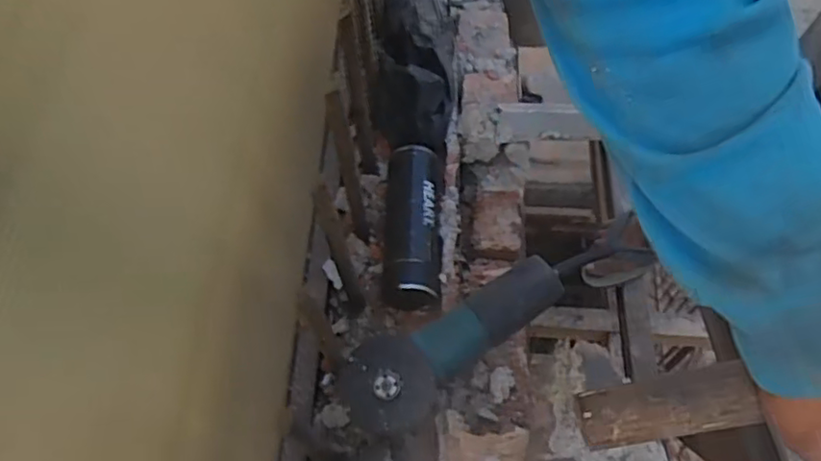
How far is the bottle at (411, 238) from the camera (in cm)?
85.6
